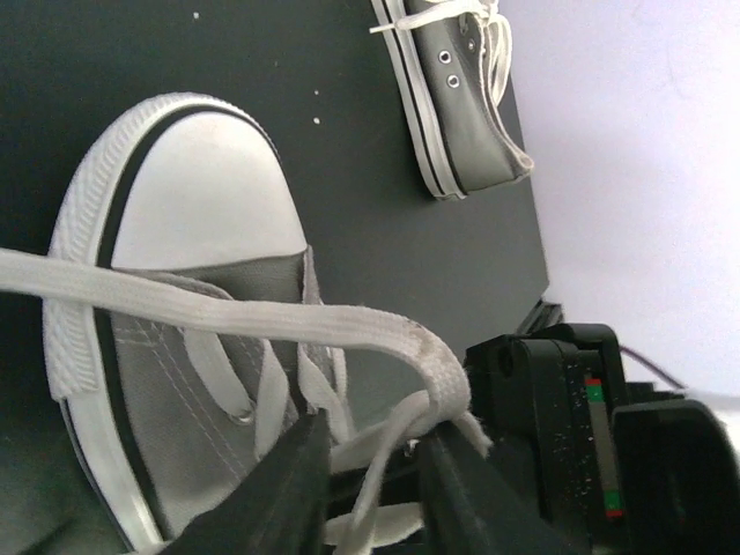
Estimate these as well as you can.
- Give the horizontal offset in the image from the fingertips to the shoe seen at (448, 46). Answer in a sentence.
- It's 4.9 cm right.
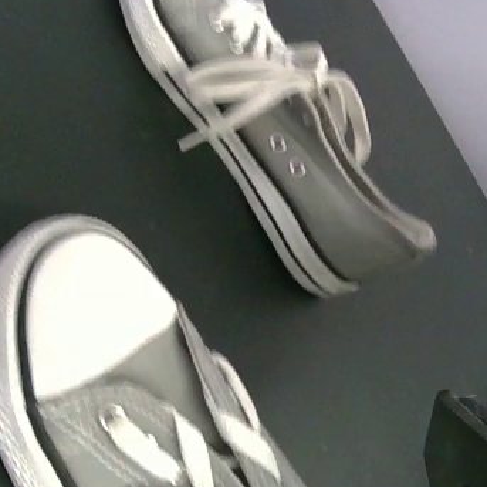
- Give the horizontal offset in the image from the fingertips to the shoe seen at (264, 98). Answer in a sentence.
- It's 3.3 cm right.
